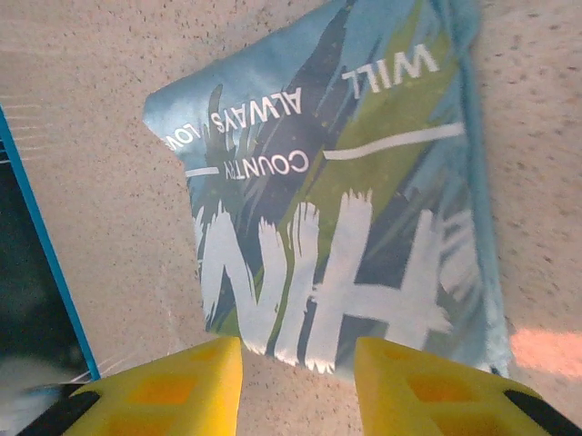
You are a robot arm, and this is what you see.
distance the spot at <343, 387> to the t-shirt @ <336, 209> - 151 mm
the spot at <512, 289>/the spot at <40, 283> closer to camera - the spot at <512, 289>
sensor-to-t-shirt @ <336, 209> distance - 193 mm
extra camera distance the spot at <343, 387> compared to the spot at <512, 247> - 97 mm
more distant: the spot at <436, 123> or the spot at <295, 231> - the spot at <295, 231>
